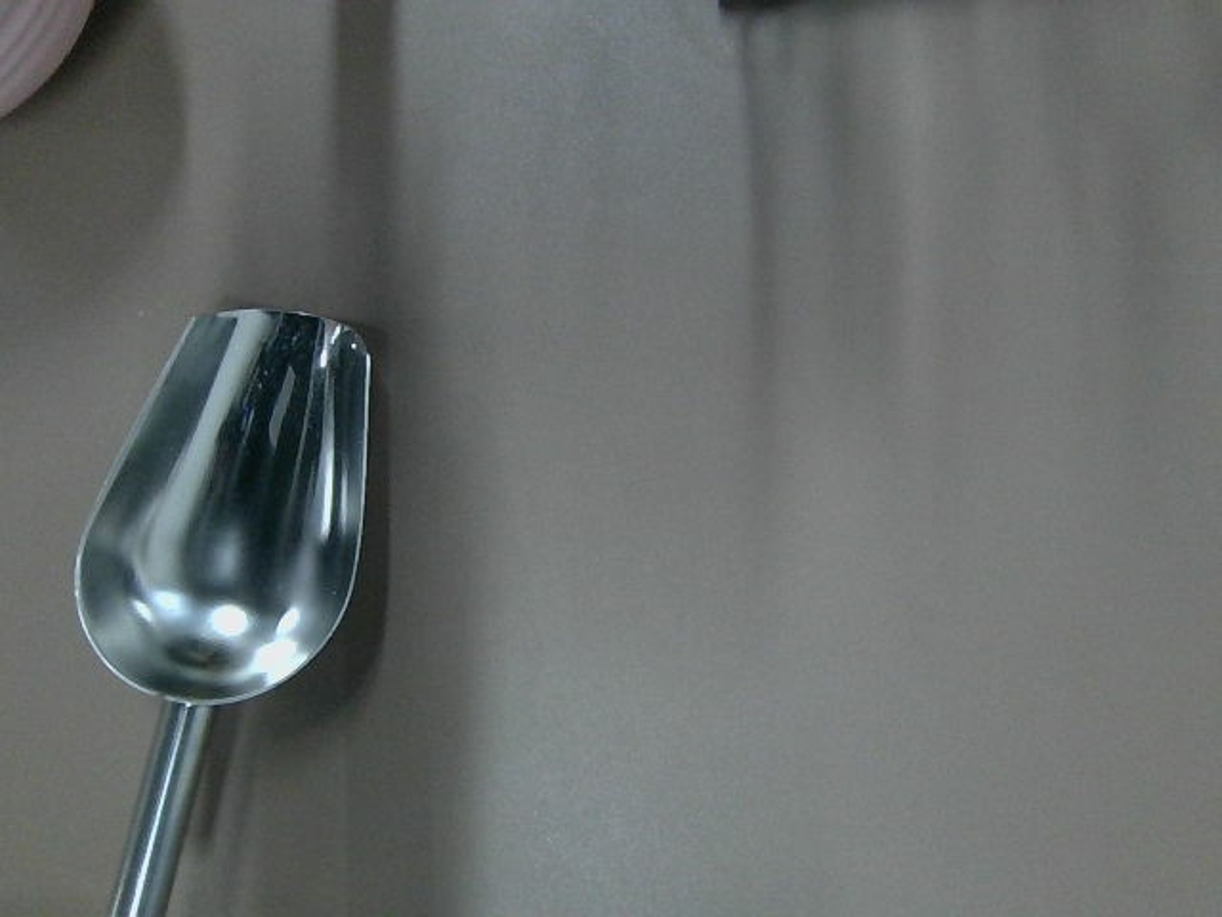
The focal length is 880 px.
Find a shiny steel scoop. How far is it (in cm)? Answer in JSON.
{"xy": [226, 501], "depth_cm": 27.5}
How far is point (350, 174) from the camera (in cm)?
30.8
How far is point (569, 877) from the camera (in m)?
0.305
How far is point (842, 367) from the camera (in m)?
0.306
